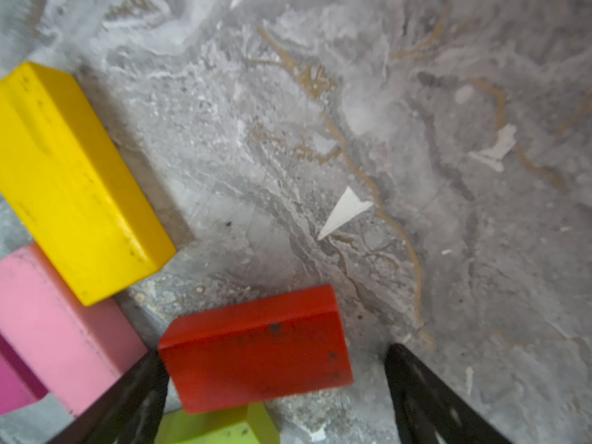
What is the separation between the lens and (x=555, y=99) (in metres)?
0.078

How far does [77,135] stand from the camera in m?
0.062

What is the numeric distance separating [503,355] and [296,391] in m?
0.082

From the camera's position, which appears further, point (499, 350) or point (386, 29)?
point (499, 350)

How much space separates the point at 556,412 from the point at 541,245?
0.073 metres

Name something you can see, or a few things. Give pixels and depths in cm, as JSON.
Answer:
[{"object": "lime green brick", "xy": [215, 426], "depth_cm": 9.0}, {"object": "yellow brick", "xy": [57, 180], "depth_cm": 6.4}, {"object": "light pink brick", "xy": [49, 331], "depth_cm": 7.5}, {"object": "red brick", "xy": [256, 346], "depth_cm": 7.9}]

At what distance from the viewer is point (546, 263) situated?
0.303 ft

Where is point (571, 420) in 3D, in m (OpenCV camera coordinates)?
(0.114, 0.077, 0.113)

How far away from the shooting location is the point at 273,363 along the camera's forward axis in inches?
3.17

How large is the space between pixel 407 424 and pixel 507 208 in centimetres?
7.5

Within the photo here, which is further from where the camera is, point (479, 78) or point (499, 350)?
point (499, 350)

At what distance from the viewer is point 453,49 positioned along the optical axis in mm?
73

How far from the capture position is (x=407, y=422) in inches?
3.41

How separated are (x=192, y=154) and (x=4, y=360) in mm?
93

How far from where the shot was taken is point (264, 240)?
0.086 meters

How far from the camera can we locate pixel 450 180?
8.3 centimetres

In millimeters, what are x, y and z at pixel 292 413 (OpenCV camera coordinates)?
(-2, 76, 107)

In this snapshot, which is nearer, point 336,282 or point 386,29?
point 386,29
